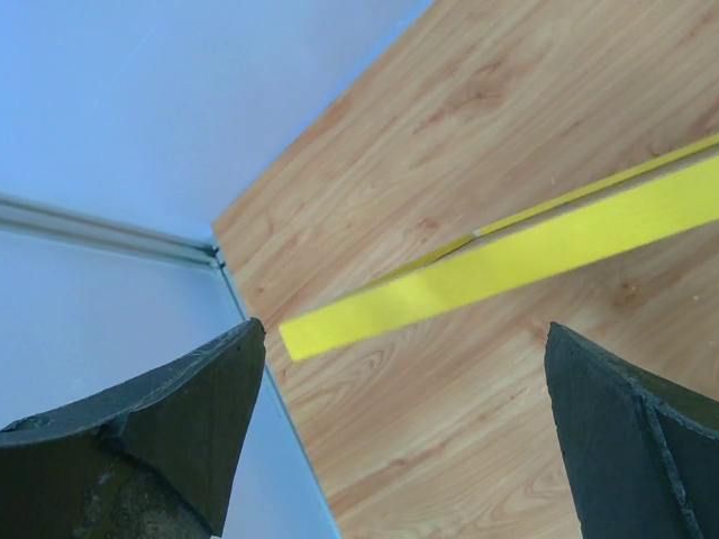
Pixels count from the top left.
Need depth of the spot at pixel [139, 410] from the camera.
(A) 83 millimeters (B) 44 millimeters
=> A
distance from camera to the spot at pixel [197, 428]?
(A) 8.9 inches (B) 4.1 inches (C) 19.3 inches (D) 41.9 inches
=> B
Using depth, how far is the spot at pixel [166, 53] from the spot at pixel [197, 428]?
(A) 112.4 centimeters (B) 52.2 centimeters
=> B
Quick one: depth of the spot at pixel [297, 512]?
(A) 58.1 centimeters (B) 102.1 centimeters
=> A
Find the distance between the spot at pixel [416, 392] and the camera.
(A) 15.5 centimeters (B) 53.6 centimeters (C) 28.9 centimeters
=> B
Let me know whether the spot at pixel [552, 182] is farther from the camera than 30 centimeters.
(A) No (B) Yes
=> B
